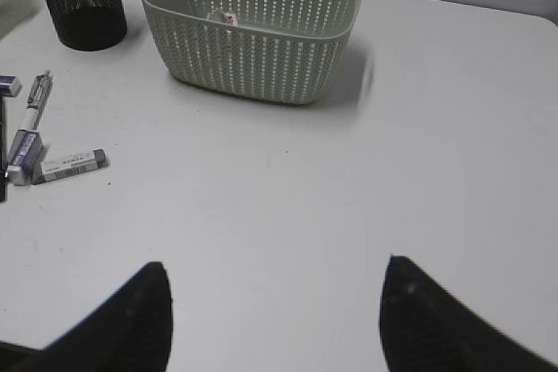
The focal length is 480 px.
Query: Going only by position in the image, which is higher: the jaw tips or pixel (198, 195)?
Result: pixel (198, 195)
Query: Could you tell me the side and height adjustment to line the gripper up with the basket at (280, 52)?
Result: right by 0.3 in / up by 0.5 in
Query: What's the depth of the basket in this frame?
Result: 17.5 in
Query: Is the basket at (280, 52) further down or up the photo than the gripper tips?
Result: up
